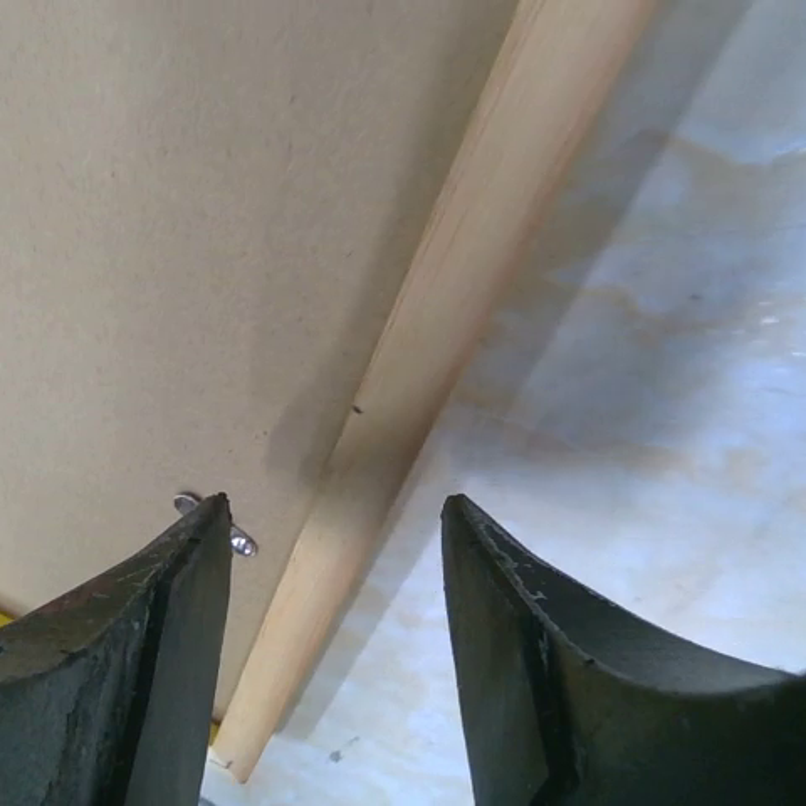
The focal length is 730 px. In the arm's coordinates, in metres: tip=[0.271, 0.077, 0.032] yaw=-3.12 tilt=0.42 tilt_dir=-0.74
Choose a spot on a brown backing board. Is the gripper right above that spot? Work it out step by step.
Brown backing board: at (32, 222)
Where the gripper would land: (346, 490)
Error right in the image ≈ -0.075 m
Error up in the image ≈ 0.046 m
Image right, in the arm's axes = (cos(yaw), sin(yaw)) = (cos(-3.12), sin(-3.12)) = (-1.000, -0.022)
Image up, in the arm's axes = (-sin(yaw), cos(yaw)) = (0.022, -1.000)
Move = error right × image right + error up × image up = -0.075 × (-1.000, -0.022) + 0.046 × (0.022, -1.000) = (0.076, -0.044) m
Goal = tip + move = (0.271, 0.077) + (0.076, -0.044) = (0.347, 0.033) m
Distance to move = √(0.076² + (-0.044)²) = 0.088 m
Lined up (within 0.02 m)? 0.088 ≥ 0.02, so no
